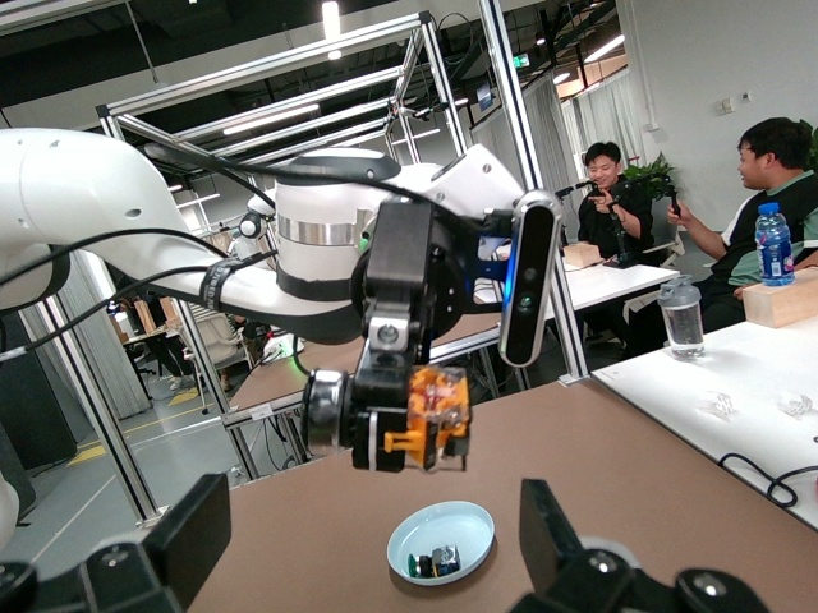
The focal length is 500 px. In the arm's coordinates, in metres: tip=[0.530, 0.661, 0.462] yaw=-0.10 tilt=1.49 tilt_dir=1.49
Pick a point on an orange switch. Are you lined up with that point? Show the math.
Orange switch: pixel (426, 415)
Spot straight below the gripper: below the image
Offset right in the image ≈ 0.013 m
Offset up in the image ≈ 0.110 m
Image right, in the arm's axes = (cos(yaw), sin(yaw)) = (cos(-0.10), sin(-0.10)) = (0.995, -0.100)
Image up, in the arm's axes = (-sin(yaw), cos(yaw)) = (0.100, 0.995)
Move = offset right · image right + offset up · image up = 0.013 · (0.995, -0.100) + 0.110 · (0.100, 0.995) = (0.024, 0.108) m
Goal = tip + move = (0.530, 0.661) + (0.024, 0.108) = (0.554, 0.769) m
Length of the move = √(0.024² + 0.108²) = 0.111 m
Lined up (within 0.02 m)? 0.111 ≥ 0.02, so no
